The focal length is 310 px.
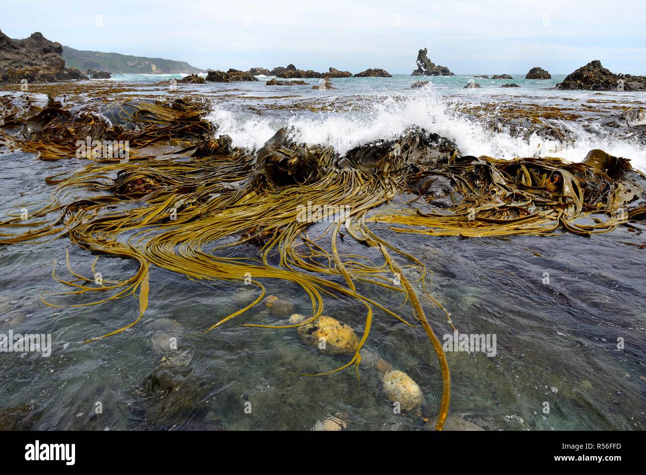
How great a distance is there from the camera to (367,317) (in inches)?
93.2

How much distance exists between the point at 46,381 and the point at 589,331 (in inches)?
142

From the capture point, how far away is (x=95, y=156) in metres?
7.29

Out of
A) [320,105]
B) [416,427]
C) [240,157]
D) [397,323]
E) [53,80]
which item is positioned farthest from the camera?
[53,80]

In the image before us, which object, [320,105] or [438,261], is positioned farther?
[320,105]

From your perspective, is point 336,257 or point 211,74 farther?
point 211,74

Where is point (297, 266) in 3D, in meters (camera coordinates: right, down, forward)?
(-0.25, 0.30, 3.16)

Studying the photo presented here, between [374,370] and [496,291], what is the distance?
1454 mm

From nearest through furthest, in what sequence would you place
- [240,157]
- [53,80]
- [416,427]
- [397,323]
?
[416,427] < [397,323] < [240,157] < [53,80]

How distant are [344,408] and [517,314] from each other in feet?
5.27

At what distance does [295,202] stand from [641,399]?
403 cm

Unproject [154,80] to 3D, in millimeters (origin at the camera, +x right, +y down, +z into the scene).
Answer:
(-24850, -23272, 46094)

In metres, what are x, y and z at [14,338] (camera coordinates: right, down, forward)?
(-2.13, 0.70, 2.15)

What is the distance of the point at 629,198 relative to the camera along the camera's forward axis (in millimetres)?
4895

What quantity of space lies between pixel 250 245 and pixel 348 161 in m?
3.66

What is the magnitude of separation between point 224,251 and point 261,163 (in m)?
2.55

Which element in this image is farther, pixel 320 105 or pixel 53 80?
pixel 53 80

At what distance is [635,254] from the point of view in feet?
10.9

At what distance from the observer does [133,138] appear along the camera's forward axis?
806 centimetres

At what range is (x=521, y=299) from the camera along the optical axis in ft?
8.61

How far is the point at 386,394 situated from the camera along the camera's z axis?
1823 mm

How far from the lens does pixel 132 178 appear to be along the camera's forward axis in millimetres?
5355

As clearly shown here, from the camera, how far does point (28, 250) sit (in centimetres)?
331
